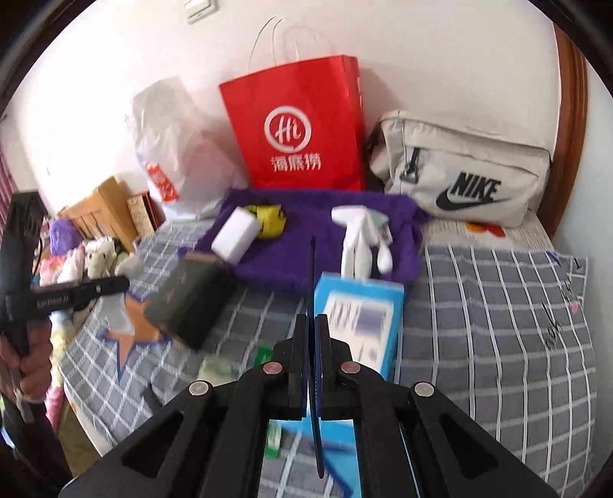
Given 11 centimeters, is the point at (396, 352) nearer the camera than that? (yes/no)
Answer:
no
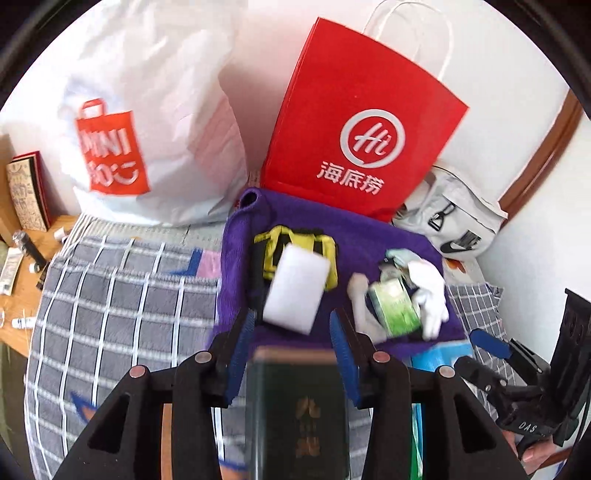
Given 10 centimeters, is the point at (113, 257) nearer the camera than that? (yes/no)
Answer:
no
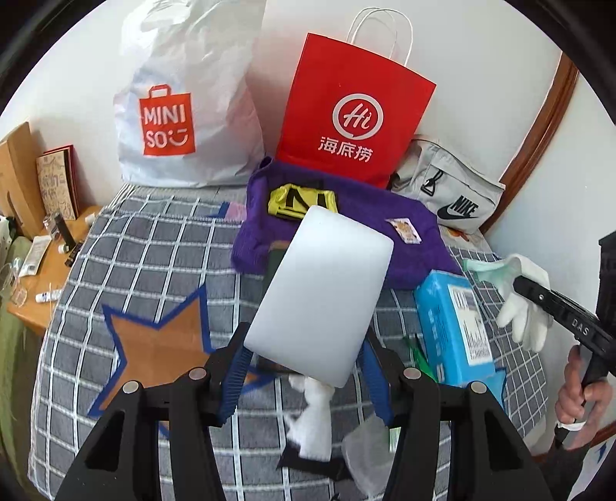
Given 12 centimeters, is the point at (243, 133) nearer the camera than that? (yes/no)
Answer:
no
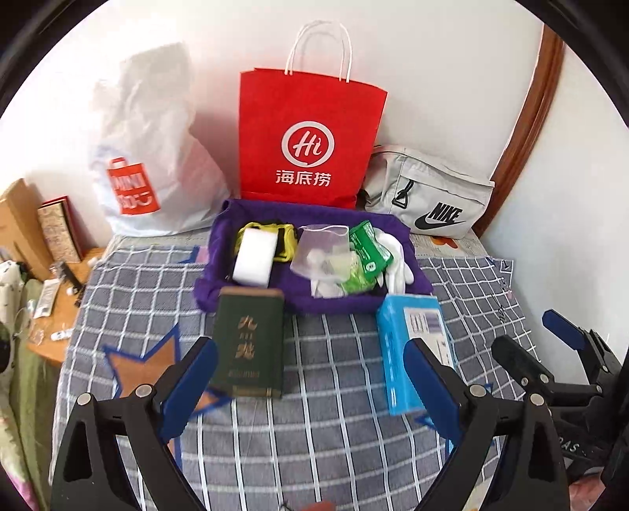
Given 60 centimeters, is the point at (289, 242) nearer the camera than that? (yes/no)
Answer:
yes
